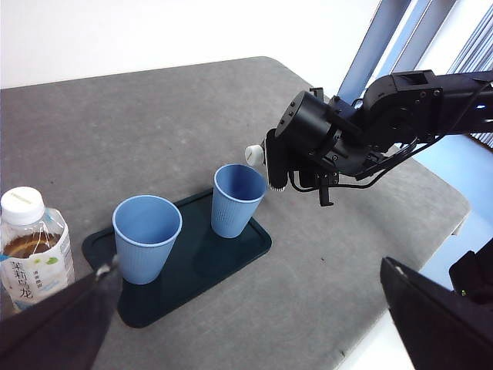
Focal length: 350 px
Quick one: is the gripper right or left of the white cap @ (23, 206) in the frame?
Right.
If the gripper heads right from where it is now, is it moving toward the bottle?
Nope.
Answer up or down. In the frame, which way is the white cap @ (23, 206) from the bottle?
Up.
